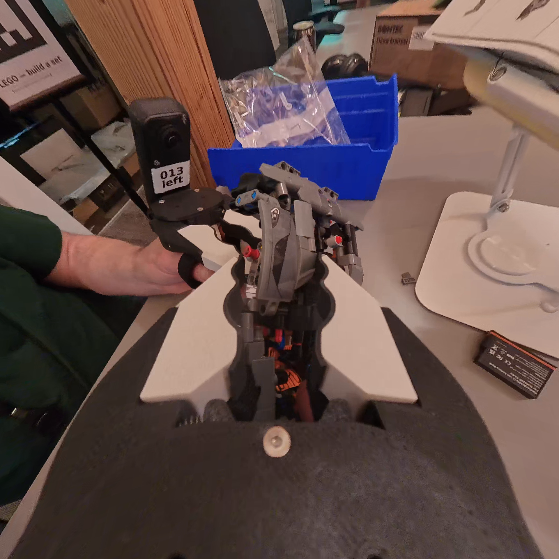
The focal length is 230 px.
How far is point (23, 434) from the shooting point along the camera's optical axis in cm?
31.3

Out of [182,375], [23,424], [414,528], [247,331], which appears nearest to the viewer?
[414,528]

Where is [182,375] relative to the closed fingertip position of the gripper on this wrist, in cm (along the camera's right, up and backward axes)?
(-2.8, -4.2, 8.6)

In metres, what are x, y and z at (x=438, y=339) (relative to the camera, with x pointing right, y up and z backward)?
(0.182, -0.069, -0.267)

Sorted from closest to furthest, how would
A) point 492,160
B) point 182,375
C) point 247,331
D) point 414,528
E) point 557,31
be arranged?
point 414,528
point 182,375
point 247,331
point 557,31
point 492,160

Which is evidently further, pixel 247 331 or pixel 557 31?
pixel 557 31

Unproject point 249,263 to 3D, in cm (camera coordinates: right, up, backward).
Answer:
(-1.9, 1.0, -14.9)

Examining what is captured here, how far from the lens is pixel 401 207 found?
380 millimetres

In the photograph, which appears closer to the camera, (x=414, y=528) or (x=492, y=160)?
(x=414, y=528)

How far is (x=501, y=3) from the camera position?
0.705 ft

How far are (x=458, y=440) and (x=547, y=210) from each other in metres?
0.45

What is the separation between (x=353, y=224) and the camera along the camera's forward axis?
0.18 meters

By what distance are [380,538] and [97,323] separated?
52.1 cm

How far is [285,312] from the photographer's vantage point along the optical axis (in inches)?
5.90

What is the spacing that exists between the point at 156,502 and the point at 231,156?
1.341ft

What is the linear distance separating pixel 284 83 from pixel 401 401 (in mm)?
528

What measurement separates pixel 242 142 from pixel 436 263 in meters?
0.39

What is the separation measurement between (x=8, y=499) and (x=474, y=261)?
2.309ft

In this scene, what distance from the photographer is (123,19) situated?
0.43 metres

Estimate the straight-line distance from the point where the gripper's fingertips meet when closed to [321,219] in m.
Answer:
0.04

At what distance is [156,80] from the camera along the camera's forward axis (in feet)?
1.66

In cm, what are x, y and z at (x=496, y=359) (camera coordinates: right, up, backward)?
(22.0, -8.1, -23.8)

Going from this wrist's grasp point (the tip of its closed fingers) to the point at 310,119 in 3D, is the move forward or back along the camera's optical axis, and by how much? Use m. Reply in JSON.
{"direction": "forward", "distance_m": 0.264}

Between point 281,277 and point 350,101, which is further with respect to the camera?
point 350,101

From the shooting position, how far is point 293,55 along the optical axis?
0.43 meters

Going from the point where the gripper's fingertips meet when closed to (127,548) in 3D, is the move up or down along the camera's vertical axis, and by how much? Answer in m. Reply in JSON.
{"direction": "down", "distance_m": 0.057}

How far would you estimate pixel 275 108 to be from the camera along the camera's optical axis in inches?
16.86
